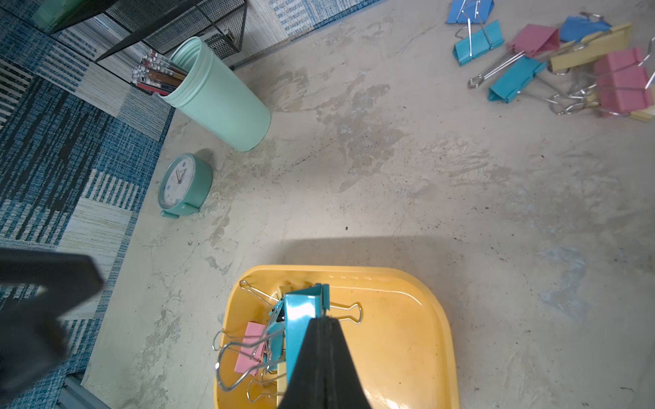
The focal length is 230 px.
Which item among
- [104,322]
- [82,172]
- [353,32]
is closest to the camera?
[353,32]

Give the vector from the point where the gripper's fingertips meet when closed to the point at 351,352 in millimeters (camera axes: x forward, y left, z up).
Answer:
(168, -32, -110)

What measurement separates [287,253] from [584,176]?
1.127 ft

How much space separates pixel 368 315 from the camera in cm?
26.8

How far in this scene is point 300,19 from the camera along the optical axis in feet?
1.67

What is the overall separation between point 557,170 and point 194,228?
562 mm

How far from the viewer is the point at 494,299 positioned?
8.70 inches

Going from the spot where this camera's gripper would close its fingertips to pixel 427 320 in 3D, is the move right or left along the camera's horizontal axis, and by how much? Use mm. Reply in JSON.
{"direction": "right", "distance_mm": 107}

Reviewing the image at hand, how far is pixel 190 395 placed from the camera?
0.35 meters

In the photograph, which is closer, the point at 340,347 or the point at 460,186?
the point at 340,347

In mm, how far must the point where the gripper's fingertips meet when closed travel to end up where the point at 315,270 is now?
148

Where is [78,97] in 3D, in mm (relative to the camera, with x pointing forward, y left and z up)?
(556, 594, 238)

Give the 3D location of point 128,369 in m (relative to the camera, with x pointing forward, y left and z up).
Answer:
(0.433, 0.368, -0.294)

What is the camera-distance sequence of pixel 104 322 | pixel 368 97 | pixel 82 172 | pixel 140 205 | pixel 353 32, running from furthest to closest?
pixel 140 205 > pixel 82 172 > pixel 104 322 > pixel 353 32 > pixel 368 97

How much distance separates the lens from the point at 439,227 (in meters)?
0.26

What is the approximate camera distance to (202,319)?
1.268ft

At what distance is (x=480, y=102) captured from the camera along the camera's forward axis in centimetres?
28.6

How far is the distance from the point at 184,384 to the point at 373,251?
360 mm

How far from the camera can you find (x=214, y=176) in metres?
0.50

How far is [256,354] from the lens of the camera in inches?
10.98

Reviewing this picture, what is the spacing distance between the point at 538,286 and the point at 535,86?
0.682 feet

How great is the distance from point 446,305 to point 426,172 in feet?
0.47

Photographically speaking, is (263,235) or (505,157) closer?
(505,157)

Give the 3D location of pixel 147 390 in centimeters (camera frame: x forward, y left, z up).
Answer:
(39.5, 30.3, -30.2)

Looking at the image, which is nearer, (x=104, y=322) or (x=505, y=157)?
(x=505, y=157)

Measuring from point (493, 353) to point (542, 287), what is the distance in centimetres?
7.2

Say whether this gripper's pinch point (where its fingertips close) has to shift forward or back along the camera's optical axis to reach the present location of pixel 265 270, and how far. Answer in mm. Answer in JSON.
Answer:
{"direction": "forward", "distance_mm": 182}
